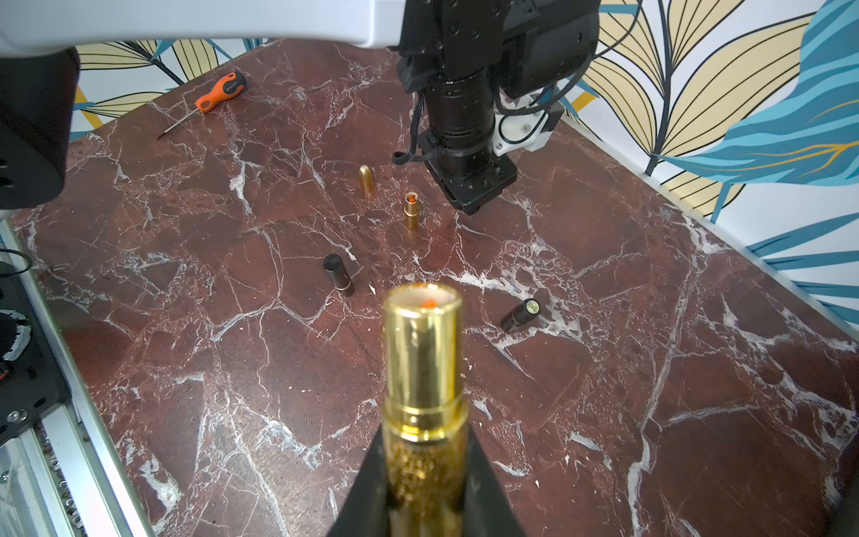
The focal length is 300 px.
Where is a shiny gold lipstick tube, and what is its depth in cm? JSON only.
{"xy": [413, 482], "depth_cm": 6.4}
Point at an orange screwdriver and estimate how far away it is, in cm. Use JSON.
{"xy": [231, 84], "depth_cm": 47.7}
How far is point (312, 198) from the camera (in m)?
0.428
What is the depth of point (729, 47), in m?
0.343
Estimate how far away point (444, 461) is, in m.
0.064
